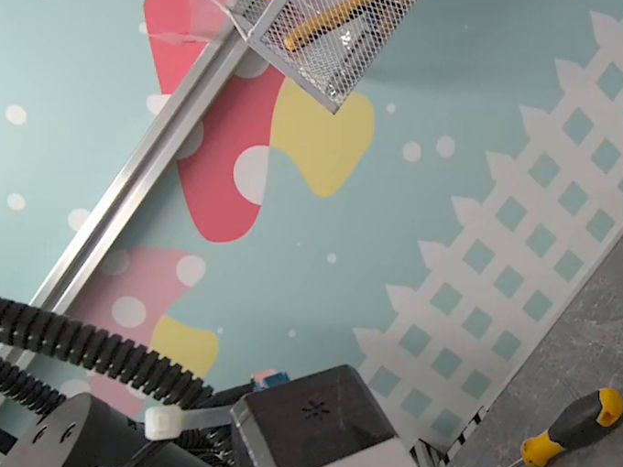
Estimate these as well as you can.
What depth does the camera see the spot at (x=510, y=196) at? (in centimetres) 68.3 centimetres
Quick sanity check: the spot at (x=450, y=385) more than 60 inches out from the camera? No
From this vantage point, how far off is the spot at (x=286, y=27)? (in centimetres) 49.6 centimetres
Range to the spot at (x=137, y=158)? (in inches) 25.6 inches
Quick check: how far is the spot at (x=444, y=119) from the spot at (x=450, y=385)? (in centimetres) 29.7 centimetres
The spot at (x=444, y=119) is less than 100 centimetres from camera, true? Yes
